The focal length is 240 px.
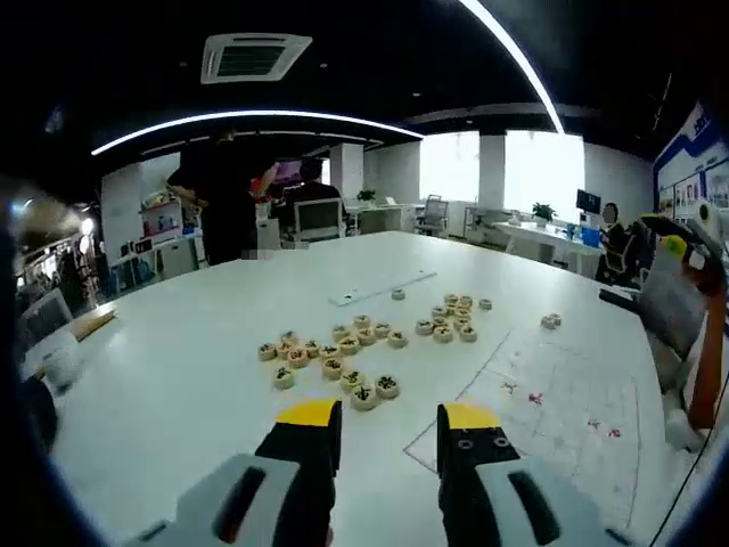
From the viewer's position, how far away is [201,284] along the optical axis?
0.57m

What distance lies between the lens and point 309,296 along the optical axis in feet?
1.57

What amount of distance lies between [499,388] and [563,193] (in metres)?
4.79

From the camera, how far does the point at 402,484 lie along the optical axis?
0.15m

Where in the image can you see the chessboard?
(570, 423)

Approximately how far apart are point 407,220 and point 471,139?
2488mm

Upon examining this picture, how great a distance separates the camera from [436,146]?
483.4cm

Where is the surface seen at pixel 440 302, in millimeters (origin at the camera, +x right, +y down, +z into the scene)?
(115, 13, 458)

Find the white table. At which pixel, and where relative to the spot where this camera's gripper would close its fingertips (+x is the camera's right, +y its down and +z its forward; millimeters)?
(182, 376), offset (-271, 61, 110)

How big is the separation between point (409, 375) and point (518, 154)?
512.6cm

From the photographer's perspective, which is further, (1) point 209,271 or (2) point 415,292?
(1) point 209,271

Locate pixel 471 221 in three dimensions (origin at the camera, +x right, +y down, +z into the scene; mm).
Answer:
(1887, -1555, 4652)

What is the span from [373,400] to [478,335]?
20.3 centimetres

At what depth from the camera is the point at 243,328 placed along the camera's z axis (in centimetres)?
36.0

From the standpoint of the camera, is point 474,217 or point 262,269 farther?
point 474,217

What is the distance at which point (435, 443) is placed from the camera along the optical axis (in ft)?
0.60

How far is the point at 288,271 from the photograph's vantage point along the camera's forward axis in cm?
63.9

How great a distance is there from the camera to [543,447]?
6.14 inches

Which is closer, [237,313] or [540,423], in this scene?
[540,423]
